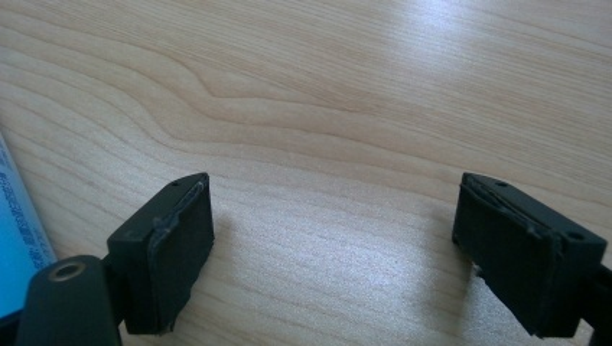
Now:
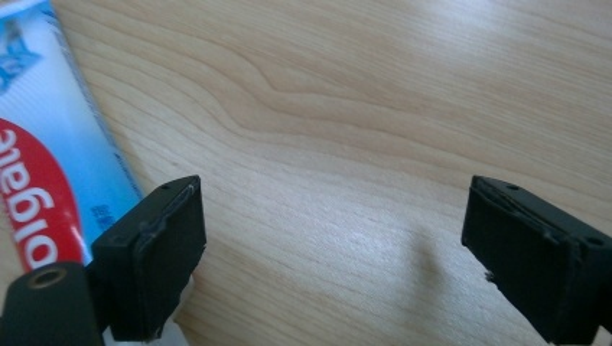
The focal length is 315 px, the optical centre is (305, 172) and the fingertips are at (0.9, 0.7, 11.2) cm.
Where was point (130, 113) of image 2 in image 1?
[42, 127]
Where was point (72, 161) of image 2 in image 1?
out of view
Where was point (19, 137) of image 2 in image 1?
out of view
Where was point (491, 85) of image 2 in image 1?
[450, 83]
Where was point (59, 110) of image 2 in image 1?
out of view
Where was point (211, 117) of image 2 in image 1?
[138, 128]
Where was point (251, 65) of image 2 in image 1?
[188, 71]
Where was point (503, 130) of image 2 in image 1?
[465, 129]
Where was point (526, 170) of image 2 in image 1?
[493, 171]
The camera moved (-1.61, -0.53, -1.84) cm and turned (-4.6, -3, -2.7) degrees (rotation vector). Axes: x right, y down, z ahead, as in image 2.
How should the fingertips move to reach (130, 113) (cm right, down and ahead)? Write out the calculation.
Match in image 1: (42, 127)
Lens distortion: small
Corrected for the turn = (42, 127) rotated by (4.6, 3, 2.7) degrees = (68, 91)
Shift in x = 68 - 130 = -62 px
Pixels from centre = 68 - 305 = -237 px
Depth = (focal length · move right - pixels from centre · move ahead) / shift = (315 · (-1.61) - (-237) · (-1.84)) / (-62) = (-507.15 - 436.08) / (-62) = -943.23 / (-62) = 15.2 cm
Right of the camera = (x - centre x) · depth / focal length = (130 - 305) · 15.2 / 315 = -8.4 cm
Down from the camera = (y - centre y) · depth / focal length = (113 - 172) · 15.2 / 315 = -2.8 cm
From the fingertips = (right, down, depth) - fingertips = (-8.4, -2.8, 15.2) - (0.9, 0.7, 11.2) = (-9.3, -3.5, 4.0) cm
Between the fingers? no
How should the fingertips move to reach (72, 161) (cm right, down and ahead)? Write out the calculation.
Match in image 1: out of view, so can't triangulate
Estimated depth ≈ 11.9 cm
Right of the camera = (x - centre x) · depth / focal length = (72 - 305) · 11.9 / 315 = -8.8 cm
Down from the camera = (y - centre y) · depth / focal length = (161 - 172) · 11.9 / 315 = -0.4 cm
From the fingertips = (right, down, depth) - fingertips = (-8.8, -0.4, 11.9) - (0.9, 0.7, 11.2) = (-9.7, -1.1, 0.7) cm
Between the fingers? no
